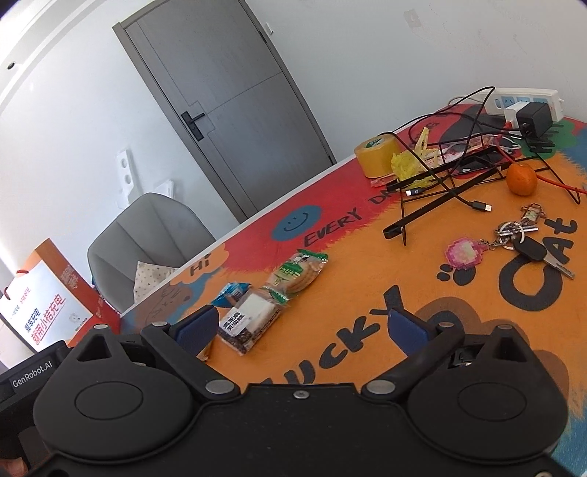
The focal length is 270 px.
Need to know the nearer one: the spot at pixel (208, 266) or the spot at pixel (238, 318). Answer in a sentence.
The spot at pixel (238, 318) is closest.
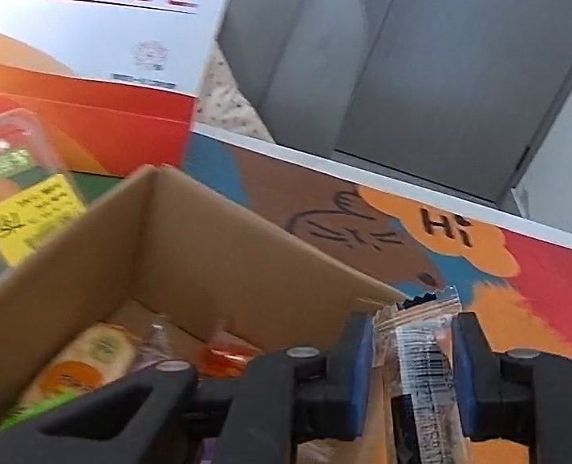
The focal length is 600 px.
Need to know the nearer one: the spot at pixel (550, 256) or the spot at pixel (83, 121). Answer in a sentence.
The spot at pixel (83, 121) is closest.
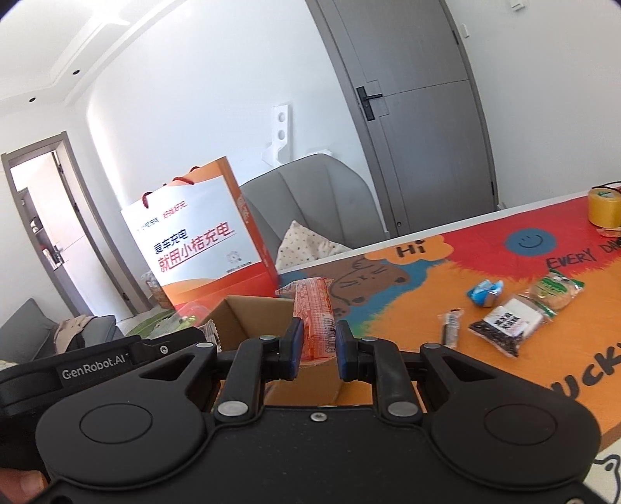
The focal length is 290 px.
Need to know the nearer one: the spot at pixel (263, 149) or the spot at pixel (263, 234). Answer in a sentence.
The spot at pixel (263, 234) is closest.
